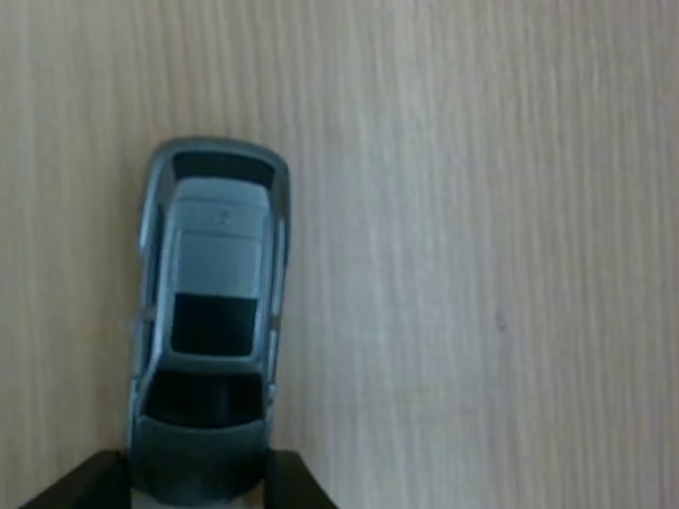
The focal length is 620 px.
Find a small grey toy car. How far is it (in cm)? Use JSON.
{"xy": [212, 309], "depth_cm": 10.5}
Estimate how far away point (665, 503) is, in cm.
15.4
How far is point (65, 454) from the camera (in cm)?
12.2
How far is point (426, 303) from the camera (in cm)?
13.6
